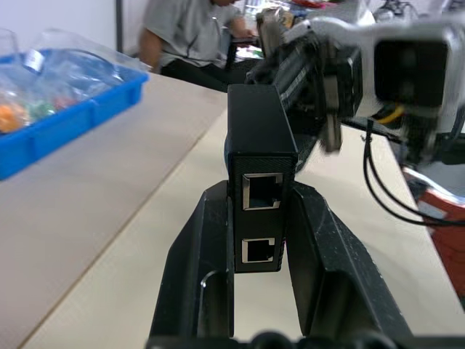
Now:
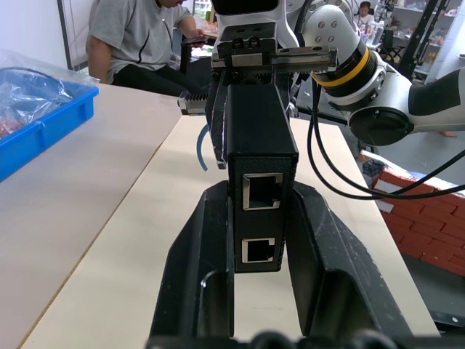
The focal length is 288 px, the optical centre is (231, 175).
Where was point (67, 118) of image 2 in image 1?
[116, 101]
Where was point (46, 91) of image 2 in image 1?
[101, 72]
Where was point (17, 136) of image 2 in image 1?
[70, 111]
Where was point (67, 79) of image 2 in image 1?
[121, 64]
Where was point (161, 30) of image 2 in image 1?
[211, 28]
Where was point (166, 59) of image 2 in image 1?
[212, 56]
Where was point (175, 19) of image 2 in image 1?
[226, 18]
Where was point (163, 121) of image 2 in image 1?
[206, 113]
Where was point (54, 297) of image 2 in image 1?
[89, 268]
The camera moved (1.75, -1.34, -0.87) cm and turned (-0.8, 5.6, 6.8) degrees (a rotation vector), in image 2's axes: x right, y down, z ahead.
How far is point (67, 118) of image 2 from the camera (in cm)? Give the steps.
Same point in image 1: (116, 101)
Lens distortion: small
With the camera's turn undone = (116, 101) rotated by (0.8, -5.6, -6.8) degrees = (73, 110)
Parallax in y = 110 − 118 = -8 px, too small to triangulate
Depth by eye ≈ 51.1 cm
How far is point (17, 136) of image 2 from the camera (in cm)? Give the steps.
Same point in image 1: (70, 111)
Lens distortion: small
With the camera's turn undone = (70, 111) rotated by (0.8, -5.6, -6.8) degrees = (23, 125)
Parallax in y = 125 − 136 = -11 px
Pixels from centre = 125 − 175 = -50 px
Depth = (focal length × move down − pixels from centre × move ahead) / parallax = (288 × (-1.34) − (-50) × (-0.87)) / (-11) = (-385.92 − 43.5) / (-11) = -429.42 / (-11) = 39.0 cm
